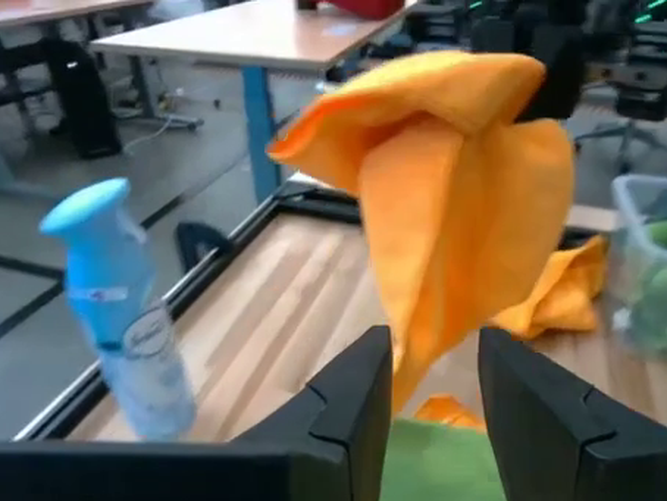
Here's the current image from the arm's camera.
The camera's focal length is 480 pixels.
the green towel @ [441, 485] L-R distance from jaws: Right 2.2 cm.
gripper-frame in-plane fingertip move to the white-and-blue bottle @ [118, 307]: Left 21.2 cm and down 8.7 cm.
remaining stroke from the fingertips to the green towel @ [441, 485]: 18.0 cm.
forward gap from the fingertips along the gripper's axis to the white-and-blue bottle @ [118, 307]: 21.3 cm.
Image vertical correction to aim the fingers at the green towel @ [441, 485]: Down.
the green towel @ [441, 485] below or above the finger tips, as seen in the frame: Below.
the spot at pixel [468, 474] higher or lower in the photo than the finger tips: Lower.
